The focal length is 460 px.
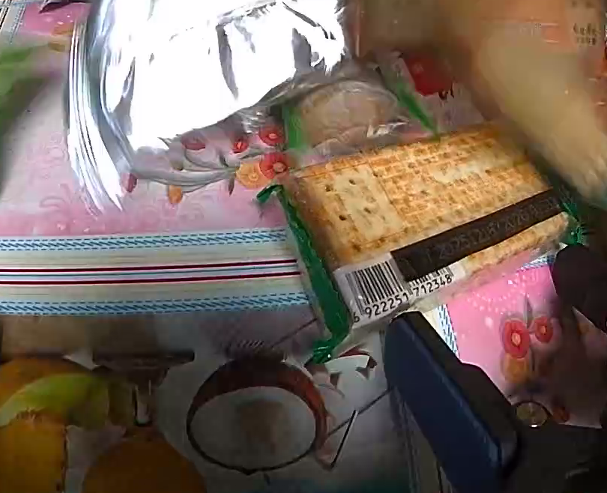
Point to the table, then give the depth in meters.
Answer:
[73, 261], 0.116 meters

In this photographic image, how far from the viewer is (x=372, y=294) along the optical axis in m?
0.106

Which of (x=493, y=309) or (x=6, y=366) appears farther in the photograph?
(x=493, y=309)

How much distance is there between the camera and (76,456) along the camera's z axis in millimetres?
93

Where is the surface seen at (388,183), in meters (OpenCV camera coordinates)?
(0.023, -0.016, 0.122)

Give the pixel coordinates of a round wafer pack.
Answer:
[344,113]

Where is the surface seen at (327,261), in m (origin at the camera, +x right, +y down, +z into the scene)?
(0.006, 0.003, 0.109)

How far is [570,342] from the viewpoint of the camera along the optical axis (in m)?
0.137

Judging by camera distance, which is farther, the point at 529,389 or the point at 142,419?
the point at 529,389

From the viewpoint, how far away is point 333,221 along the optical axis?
11.4 centimetres

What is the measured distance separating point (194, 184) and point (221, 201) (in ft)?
0.033

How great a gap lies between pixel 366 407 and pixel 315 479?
2.2 cm

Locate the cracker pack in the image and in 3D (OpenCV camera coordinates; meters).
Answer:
[409,215], at (0.028, -0.007, 0.118)

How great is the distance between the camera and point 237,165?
0.469 ft

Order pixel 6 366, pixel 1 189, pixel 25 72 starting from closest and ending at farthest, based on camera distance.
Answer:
1. pixel 6 366
2. pixel 1 189
3. pixel 25 72

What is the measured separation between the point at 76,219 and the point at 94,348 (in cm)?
4.0

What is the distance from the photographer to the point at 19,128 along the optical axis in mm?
132

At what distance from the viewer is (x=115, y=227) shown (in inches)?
4.87

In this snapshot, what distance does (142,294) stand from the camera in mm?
117

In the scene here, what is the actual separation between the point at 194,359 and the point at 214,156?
0.215 feet

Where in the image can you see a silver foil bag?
(201,50)
